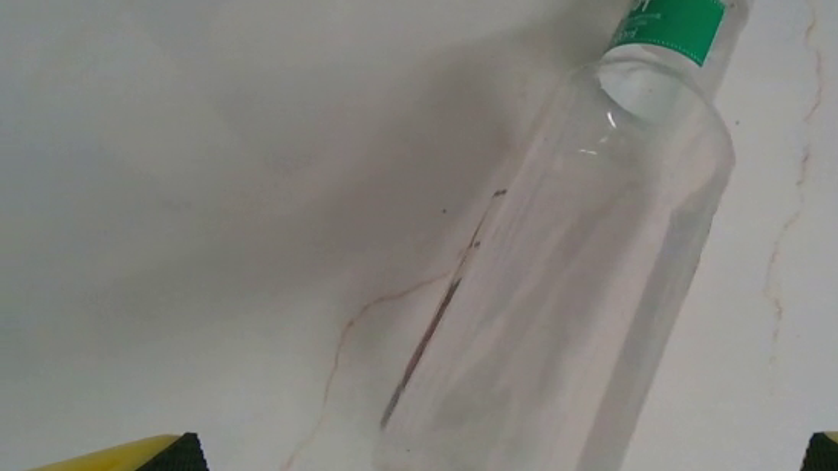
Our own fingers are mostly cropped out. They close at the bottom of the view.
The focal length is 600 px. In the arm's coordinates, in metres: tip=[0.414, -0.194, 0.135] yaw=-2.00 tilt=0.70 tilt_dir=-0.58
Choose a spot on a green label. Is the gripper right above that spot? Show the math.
Green label: pixel (678, 19)
Spot straight below the gripper: (473, 439)
Offset right in the image ~ 0.067 m
Offset up in the image ~ 0.125 m
Image right, in the arm's axes = (cos(yaw), sin(yaw)) = (cos(-2.00), sin(-2.00)) = (-0.416, -0.909)
Image up, in the arm's axes = (-sin(yaw), cos(yaw)) = (0.909, -0.416)
Move = offset right * image right + offset up * image up = 0.067 * (-0.416, -0.909) + 0.125 * (0.909, -0.416) = (0.086, -0.113) m
Goal = tip + move = (0.414, -0.194) + (0.086, -0.113) = (0.500, -0.307) m
Distance to move = sqrt(0.086**2 + (-0.113)**2) = 0.142 m
Lined up (within 0.02 m)? 0.142 >= 0.02, so no
